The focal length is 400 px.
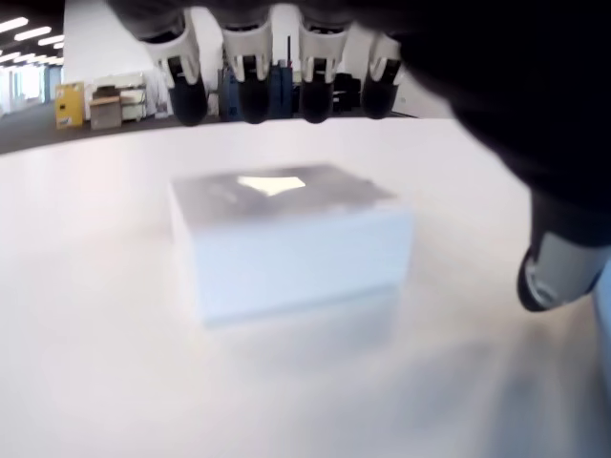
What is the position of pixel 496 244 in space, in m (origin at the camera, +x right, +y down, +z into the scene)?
(0.080, 0.006, 0.149)

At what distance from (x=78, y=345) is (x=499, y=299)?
12.1 centimetres

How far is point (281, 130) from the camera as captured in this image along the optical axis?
39.9cm

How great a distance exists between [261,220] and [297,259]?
0.045 ft

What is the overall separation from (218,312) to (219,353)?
1.5cm

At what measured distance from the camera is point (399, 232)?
0.368 ft

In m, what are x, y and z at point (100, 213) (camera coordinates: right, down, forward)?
(-0.098, -0.008, 0.176)

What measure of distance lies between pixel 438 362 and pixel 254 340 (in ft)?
0.145

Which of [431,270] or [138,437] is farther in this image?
[431,270]

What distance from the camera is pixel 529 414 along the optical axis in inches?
2.58

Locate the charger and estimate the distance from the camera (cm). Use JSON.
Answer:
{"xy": [291, 239], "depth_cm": 10.0}

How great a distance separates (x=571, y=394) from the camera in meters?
0.068

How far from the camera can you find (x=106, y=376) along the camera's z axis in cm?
7.5

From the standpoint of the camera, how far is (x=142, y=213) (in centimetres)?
17.5

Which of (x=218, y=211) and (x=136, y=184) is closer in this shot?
(x=218, y=211)

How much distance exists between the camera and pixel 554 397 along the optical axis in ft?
0.225

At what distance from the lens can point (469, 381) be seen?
78 mm

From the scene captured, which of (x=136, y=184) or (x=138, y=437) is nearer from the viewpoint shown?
(x=138, y=437)
